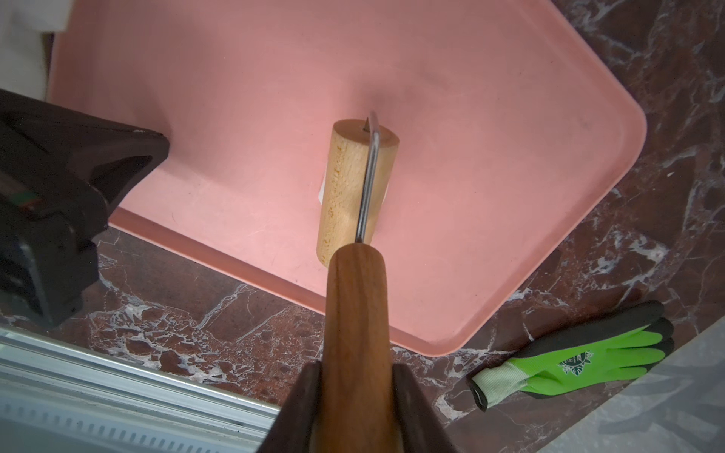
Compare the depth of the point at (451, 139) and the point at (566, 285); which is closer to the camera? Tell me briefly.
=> Going with the point at (451, 139).
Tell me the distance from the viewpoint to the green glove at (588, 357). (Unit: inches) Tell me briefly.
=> It's roughly 12.0 inches from the lens.
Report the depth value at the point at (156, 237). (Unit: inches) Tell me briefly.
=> The depth is 7.9 inches.
